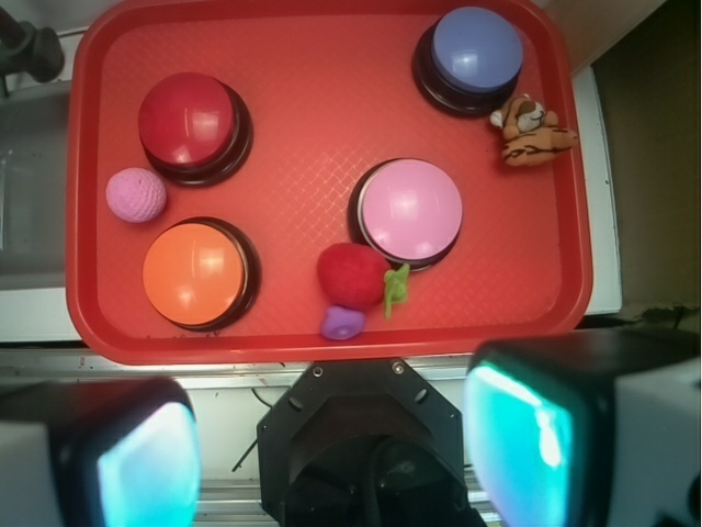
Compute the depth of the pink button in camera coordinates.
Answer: 250 millimetres.
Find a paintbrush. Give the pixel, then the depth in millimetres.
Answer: Can't see any paintbrush.
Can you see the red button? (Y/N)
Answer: Y.
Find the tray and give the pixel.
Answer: (x=308, y=56)
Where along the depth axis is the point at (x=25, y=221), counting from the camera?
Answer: 288 millimetres.
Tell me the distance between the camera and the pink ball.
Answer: 247 millimetres.
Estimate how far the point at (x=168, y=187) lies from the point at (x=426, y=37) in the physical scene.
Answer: 235 millimetres.
